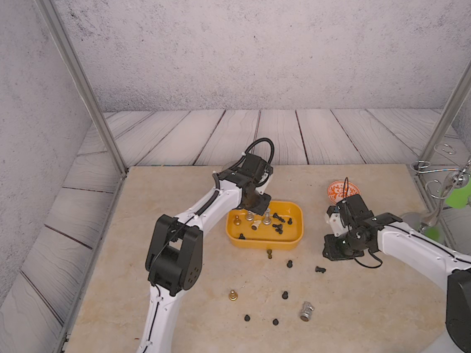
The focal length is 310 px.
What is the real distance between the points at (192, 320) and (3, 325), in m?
0.422
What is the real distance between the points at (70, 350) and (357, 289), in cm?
79.9
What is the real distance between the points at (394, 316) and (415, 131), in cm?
66.7
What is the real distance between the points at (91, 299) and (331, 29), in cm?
103.0
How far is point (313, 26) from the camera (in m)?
0.879
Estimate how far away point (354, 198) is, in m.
0.744
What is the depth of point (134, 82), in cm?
100.1
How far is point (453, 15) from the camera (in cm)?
85.3
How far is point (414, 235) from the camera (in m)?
0.595
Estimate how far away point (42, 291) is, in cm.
80.9
